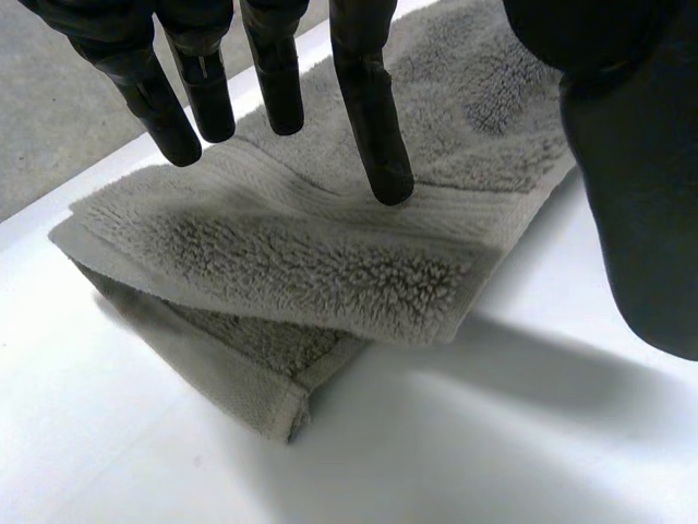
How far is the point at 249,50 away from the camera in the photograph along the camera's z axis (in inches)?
27.06

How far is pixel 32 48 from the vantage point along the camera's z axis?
51.9cm

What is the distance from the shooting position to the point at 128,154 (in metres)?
0.564

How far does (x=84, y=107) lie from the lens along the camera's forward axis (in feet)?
1.864

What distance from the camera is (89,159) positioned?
0.586m

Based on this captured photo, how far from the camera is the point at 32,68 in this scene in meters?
0.523

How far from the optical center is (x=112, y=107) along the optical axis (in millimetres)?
589

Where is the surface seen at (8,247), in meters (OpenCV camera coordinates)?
(-0.358, -0.019, 0.444)

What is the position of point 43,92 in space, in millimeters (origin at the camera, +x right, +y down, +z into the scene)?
(-388, -219, 536)

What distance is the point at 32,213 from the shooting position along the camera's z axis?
510 millimetres

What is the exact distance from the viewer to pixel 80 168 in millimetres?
580

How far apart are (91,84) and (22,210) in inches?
7.37

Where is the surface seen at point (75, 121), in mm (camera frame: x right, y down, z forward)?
(-366, -192, 566)
